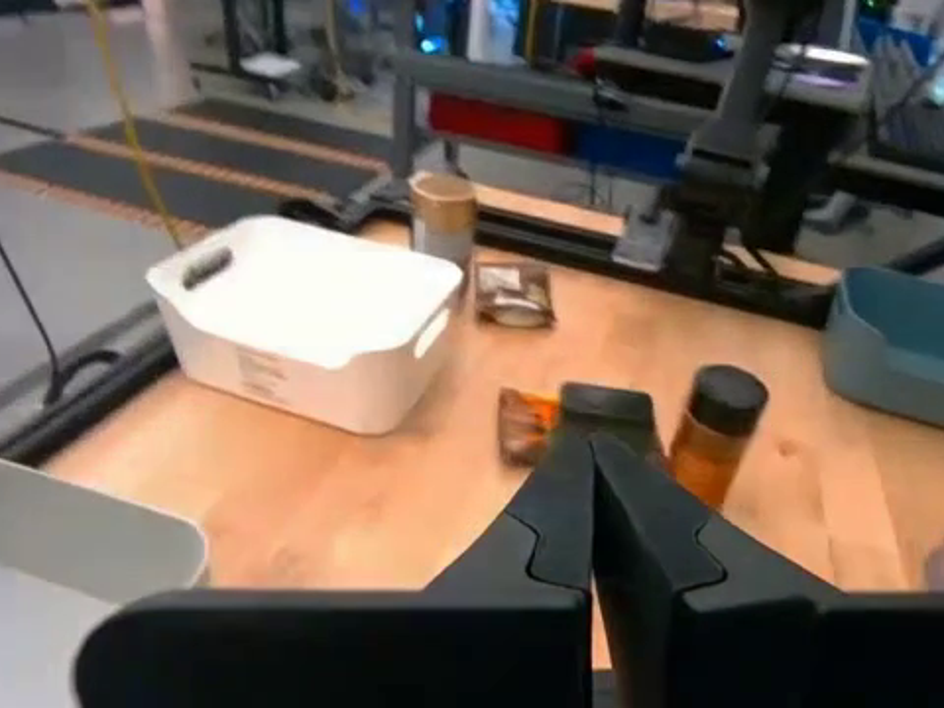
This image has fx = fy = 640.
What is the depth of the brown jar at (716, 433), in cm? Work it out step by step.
Physical size ≈ 4.0 cm
Opposite edges: (681, 419), (745, 446)
Size in the image = √((745 - 681)² + (446 - 419)²) = 69 px
Depth = focal length · physical size / size in the image = 640 · 4.0 / 69 = 37.1 cm
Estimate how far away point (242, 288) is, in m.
0.53
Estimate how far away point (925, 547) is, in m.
0.43
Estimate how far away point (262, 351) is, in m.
0.43
